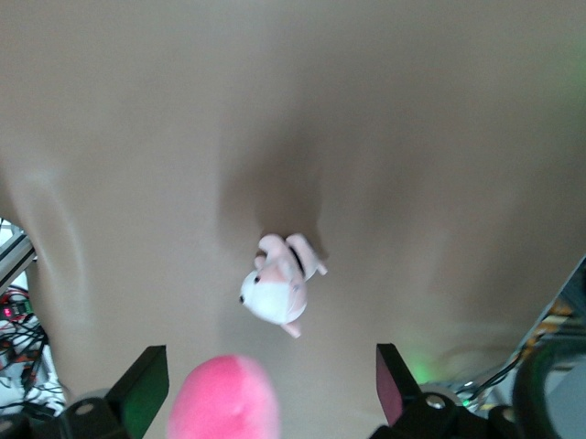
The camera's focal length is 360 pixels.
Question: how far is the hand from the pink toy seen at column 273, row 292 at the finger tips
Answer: 43.1 cm

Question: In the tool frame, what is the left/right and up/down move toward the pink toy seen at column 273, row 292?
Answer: left 2.2 cm and down 10.8 cm

